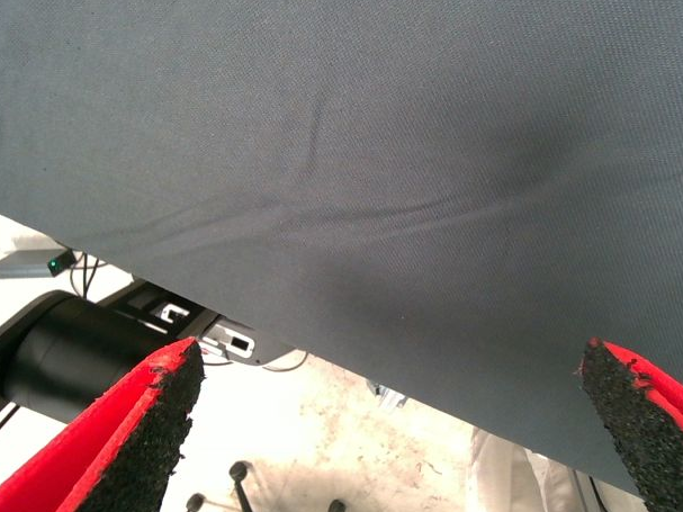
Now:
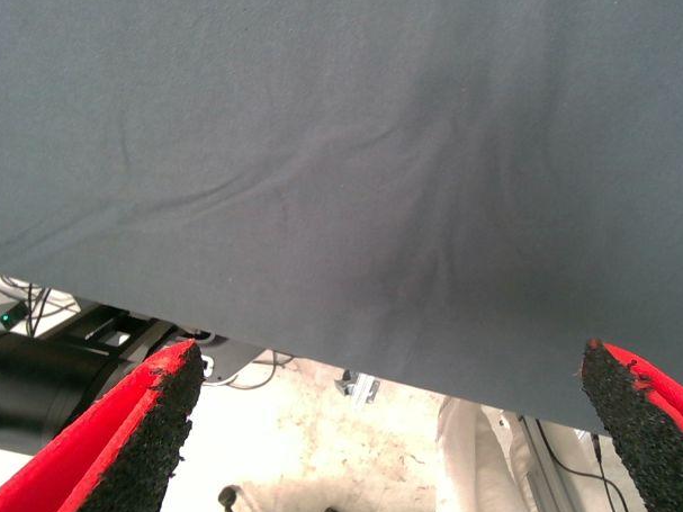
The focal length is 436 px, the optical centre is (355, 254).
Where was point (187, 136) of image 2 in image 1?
[399, 132]
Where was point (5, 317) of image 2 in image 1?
[52, 263]
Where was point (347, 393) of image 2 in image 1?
[377, 393]
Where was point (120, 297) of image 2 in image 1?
[252, 315]
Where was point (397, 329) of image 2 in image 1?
hidden
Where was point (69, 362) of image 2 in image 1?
[130, 338]
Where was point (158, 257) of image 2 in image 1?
[313, 276]
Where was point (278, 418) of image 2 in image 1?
[301, 404]
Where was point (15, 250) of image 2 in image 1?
[137, 239]
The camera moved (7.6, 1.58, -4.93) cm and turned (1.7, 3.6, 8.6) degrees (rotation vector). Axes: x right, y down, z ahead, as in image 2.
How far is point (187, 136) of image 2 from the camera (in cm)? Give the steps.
In image 1: (399, 132)
Lens distortion: small
Without the rotation = (399, 132) rotated by (-1.7, -3.6, -8.6) degrees = (354, 143)
Disparity in x = 354 − 187 = 167 px
Pixels from centre = 354 − 355 = -1 px
Depth = (focal length × move right − pixels from centre × move ahead) / disparity = (436 × 7.6 − (-1) × (-4.93)) / 167 = (3313.6 − 4.93) / 167 = 3308.67 / 167 = 19.8 cm
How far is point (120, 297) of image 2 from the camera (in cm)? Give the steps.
In image 1: (252, 315)
Lens distortion: small
Without the rotation = (252, 315) rotated by (-1.7, -3.6, -8.6) degrees = (234, 346)
Disparity in x = 234 − 120 = 114 px
Pixels from centre = 234 − 355 = -121 px
Depth = (focal length × move right − pixels from centre × move ahead) / disparity = (436 × 7.6 − (-121) × (-4.93)) / 114 = (3313.6 − 596.53) / 114 = 2717.07 / 114 = 23.8 cm
